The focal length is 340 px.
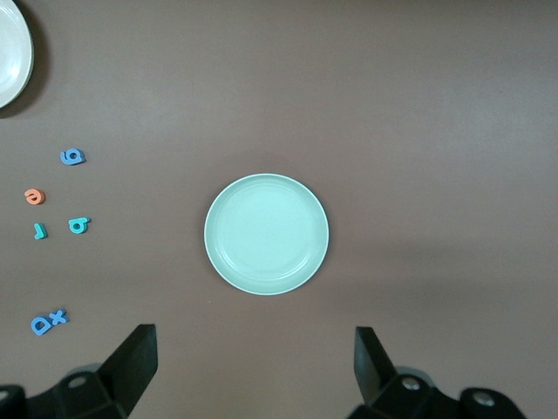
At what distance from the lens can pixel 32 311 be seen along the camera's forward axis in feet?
1.92

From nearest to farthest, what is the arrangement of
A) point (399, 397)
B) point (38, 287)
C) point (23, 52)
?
point (399, 397)
point (23, 52)
point (38, 287)

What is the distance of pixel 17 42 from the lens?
511mm

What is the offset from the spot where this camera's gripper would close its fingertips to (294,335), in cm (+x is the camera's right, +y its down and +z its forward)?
(3.4, 15.8, 42.5)

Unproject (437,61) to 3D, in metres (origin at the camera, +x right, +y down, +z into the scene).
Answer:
(0.244, -0.234, 0.524)

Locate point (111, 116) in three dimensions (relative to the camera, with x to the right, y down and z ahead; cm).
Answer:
(-27.3, -15.1, 53.8)

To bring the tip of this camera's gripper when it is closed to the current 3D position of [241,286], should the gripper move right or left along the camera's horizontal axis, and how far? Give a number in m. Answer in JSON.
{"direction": "left", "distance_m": 0.056}

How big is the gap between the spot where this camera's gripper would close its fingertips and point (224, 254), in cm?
40.5

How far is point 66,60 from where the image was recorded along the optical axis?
0.53 m

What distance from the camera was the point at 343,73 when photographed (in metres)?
0.53

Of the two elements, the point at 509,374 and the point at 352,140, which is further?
the point at 509,374

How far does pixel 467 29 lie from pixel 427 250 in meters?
0.35

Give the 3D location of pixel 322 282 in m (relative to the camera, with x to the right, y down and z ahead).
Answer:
(0.070, 0.122, 0.575)

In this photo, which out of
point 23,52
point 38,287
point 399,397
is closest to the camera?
point 399,397

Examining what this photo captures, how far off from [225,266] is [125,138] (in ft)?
0.86

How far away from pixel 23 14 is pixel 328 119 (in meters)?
0.50

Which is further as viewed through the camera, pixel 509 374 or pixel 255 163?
pixel 509 374

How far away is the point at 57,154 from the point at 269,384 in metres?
0.53

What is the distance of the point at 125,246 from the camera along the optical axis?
56.9 centimetres

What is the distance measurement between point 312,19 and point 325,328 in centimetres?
50.6

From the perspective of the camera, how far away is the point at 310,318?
0.58 m

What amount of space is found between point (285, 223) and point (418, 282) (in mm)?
249

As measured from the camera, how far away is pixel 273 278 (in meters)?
0.56

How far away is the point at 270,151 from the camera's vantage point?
54.5 cm

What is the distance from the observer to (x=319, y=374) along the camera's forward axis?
0.60m

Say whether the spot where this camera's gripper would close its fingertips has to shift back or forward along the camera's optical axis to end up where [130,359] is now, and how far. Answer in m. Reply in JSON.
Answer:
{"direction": "back", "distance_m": 0.041}

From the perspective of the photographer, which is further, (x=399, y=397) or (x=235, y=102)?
(x=235, y=102)
